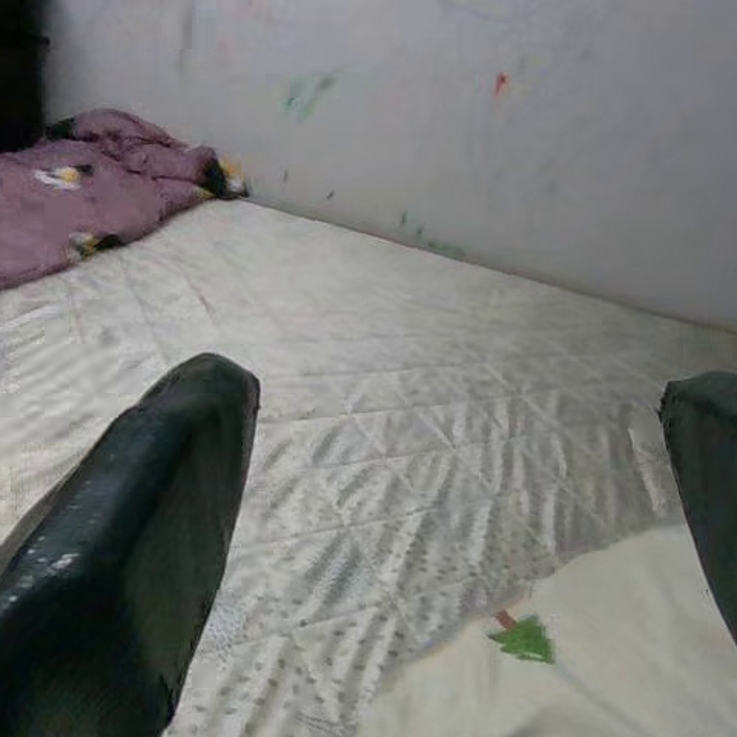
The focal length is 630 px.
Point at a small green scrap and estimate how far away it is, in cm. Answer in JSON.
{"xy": [524, 641], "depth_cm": 41.1}
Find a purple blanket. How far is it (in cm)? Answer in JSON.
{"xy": [11, 218], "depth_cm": 107.9}
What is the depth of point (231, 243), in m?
1.247
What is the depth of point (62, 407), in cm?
70.6
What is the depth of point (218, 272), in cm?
111.7
